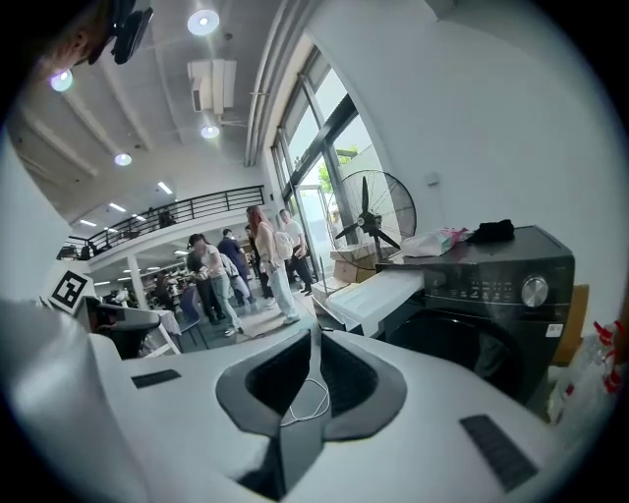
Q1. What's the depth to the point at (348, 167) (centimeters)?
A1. 200.3 centimeters

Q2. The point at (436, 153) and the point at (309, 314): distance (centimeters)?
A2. 226.1 centimeters

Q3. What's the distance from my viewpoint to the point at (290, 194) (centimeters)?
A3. 431.7 centimeters

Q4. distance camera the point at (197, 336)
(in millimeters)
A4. 1854 millimeters

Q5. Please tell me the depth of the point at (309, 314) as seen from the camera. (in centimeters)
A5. 206.1 centimeters

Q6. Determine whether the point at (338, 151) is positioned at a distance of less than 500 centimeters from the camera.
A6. yes

